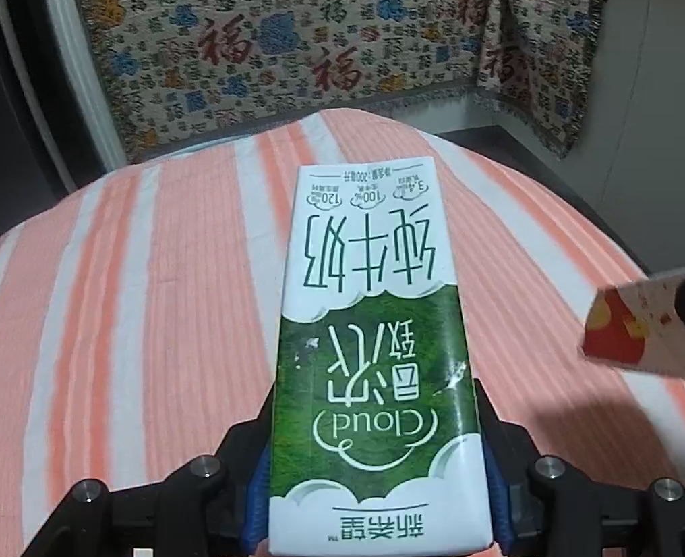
Check whether the distance from the camera to the spot at pixel [282, 106] exceeds 200cm. No.
Along the viewing direction, how far away is the green-and-white milk carton at [375, 377]? No need to be exact. About 9cm.
Distance between the patterned cloth at [330, 33] and the spot at pixel [549, 266] please
No need to be exact. About 79cm.
Please report the distance between the lens and the patterned cloth at [330, 33]. No need to be exact. About 81cm.
Based on this photo, what's the distance between the round desk at [112, 322] and the spot at pixel [133, 58]? No need to be exact. About 74cm.
